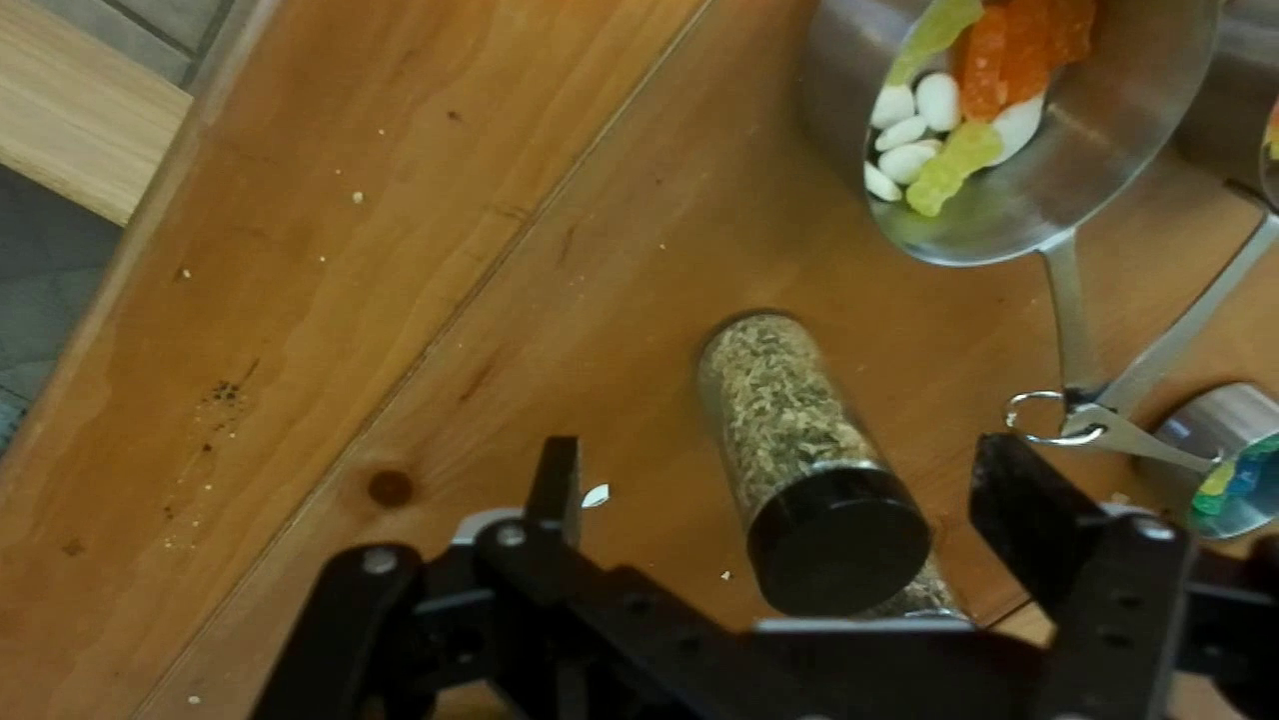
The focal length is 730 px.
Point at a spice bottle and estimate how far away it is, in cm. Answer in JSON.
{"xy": [836, 528], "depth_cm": 17.7}
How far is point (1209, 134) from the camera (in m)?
0.215
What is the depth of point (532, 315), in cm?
23.3
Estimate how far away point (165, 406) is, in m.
0.234
